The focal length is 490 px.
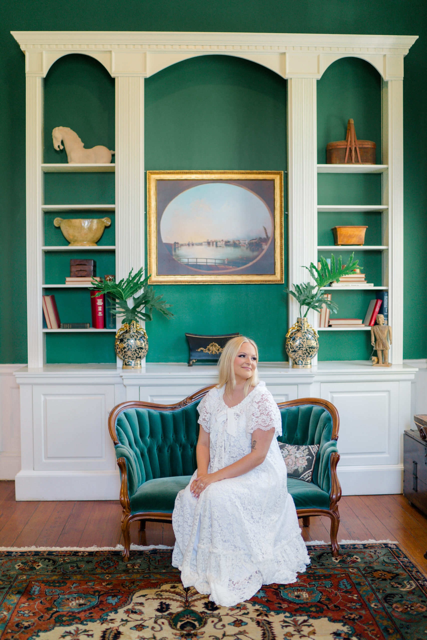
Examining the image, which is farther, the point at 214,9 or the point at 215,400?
the point at 214,9

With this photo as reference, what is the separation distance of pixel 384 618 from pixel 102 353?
9.35ft

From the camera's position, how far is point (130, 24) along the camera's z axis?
409 cm

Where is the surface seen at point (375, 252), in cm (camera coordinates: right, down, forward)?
(142, -59, 429)

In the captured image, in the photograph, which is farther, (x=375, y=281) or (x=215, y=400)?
(x=375, y=281)

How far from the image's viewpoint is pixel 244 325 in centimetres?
424

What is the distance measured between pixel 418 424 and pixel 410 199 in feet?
6.47

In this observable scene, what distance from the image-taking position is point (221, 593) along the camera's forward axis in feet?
7.64

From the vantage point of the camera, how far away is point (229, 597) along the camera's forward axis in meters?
2.33

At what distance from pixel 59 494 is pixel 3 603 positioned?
139cm

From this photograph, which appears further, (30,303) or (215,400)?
(30,303)

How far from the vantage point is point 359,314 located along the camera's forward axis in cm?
432

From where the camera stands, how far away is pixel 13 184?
4203 millimetres

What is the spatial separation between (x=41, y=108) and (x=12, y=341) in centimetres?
196

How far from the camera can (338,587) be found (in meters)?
2.49

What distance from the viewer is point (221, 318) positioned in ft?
13.9

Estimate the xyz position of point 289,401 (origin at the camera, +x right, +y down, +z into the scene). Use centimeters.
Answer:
(51, 55, 330)

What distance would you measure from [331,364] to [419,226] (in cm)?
147

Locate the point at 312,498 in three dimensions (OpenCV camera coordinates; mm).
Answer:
(565, 1019, 2799)

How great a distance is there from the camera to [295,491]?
2.81 m

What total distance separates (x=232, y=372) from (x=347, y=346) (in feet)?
6.23
